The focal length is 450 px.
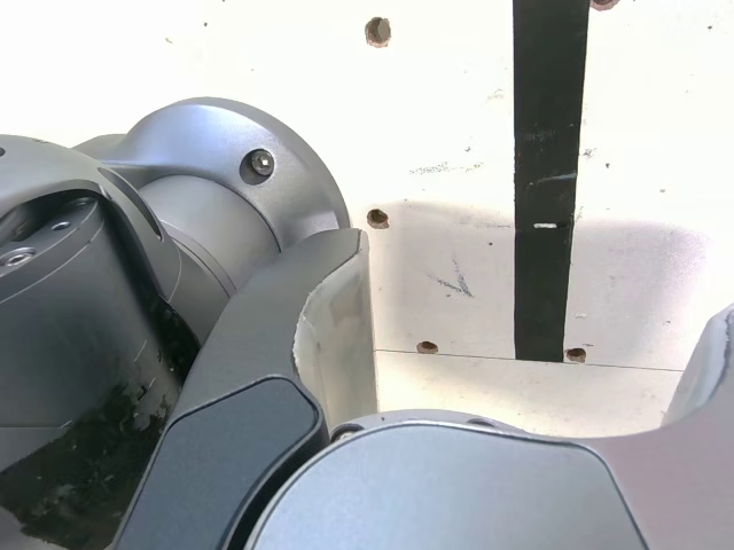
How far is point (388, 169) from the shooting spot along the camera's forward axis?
16.7 cm

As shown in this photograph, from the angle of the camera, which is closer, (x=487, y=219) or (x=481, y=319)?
(x=487, y=219)

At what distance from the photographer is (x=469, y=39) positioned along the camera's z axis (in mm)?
136

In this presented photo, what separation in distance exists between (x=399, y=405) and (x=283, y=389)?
18.2cm

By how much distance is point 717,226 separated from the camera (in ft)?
0.484

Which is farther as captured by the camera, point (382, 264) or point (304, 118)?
point (382, 264)

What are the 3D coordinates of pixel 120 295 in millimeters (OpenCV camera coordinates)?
(-56, 4, 102)

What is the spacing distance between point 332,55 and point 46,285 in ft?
0.364

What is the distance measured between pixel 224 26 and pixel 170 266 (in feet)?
0.293

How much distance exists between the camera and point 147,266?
110 mm

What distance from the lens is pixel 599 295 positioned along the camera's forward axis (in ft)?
0.570

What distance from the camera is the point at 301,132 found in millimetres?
168

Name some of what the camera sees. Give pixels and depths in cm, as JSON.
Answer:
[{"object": "dark bar", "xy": [548, 173], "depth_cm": 15.2}]

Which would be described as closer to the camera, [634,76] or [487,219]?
[634,76]

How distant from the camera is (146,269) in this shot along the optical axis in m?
0.111

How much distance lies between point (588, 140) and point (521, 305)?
0.233 feet

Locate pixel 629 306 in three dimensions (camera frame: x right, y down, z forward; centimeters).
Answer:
(10.3, 1.2, 17.3)

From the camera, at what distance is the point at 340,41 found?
0.479 feet
